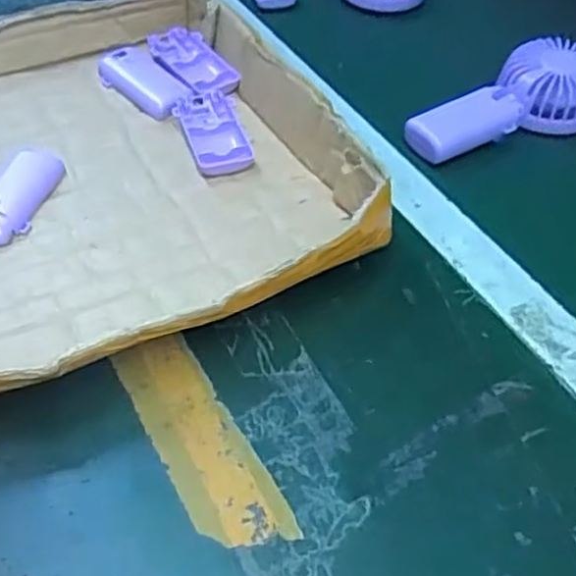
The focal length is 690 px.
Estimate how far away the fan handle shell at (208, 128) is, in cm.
56.5
